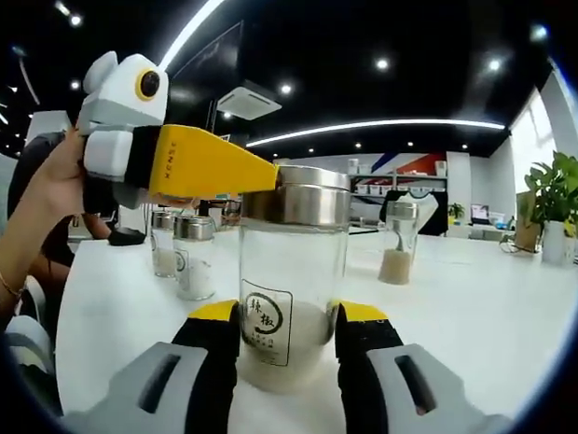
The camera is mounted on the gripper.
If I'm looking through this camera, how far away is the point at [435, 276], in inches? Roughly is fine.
It's roughly 11 inches from the lens.
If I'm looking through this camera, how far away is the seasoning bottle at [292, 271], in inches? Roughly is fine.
It's roughly 3 inches from the lens.
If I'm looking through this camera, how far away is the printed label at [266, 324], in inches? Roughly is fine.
It's roughly 3 inches from the lens.
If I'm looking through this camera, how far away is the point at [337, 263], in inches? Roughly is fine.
It's roughly 3 inches from the lens.
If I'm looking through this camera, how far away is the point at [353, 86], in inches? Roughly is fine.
It's roughly 106 inches from the lens.
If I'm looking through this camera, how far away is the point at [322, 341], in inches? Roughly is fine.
It's roughly 4 inches from the lens.
